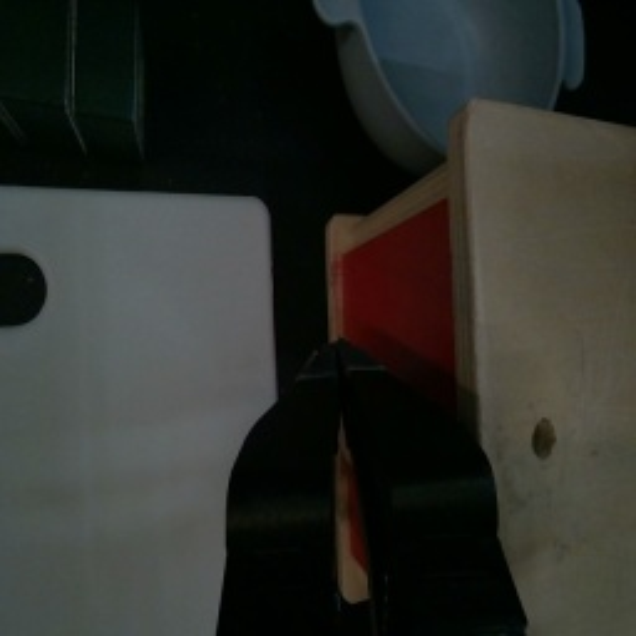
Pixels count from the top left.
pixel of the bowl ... (458, 63)
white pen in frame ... no
